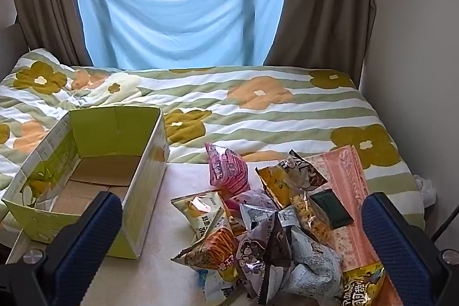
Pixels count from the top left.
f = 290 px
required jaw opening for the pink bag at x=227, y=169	7.7 cm
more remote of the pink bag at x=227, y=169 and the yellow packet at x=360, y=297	the pink bag
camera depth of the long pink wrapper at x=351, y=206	51.2 cm
